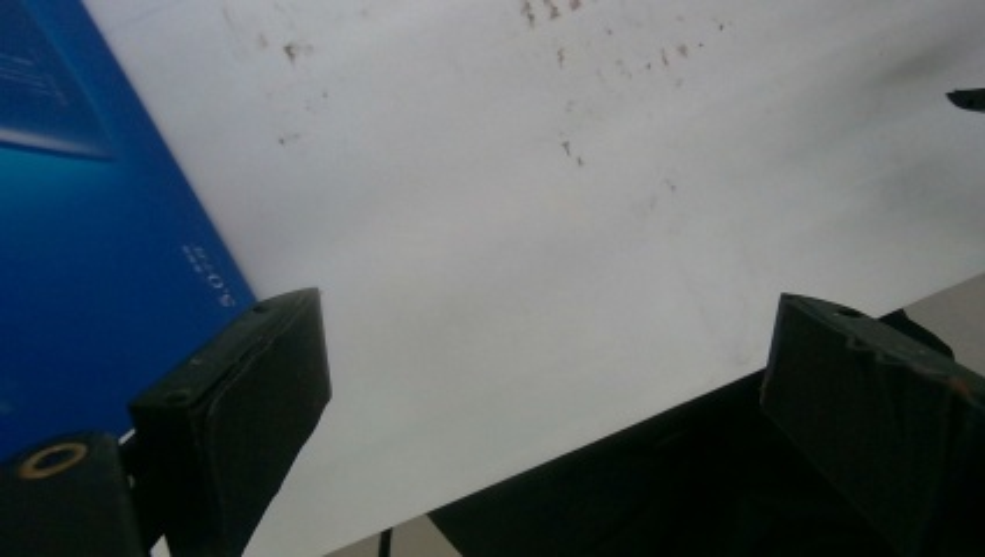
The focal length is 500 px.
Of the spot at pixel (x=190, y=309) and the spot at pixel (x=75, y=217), the spot at pixel (x=75, y=217) is higher.
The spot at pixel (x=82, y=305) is 3.9 in above the table.
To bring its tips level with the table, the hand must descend 6.2 in.
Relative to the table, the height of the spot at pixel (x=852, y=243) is 0.0 in.
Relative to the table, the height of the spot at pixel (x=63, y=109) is 2.4 in.
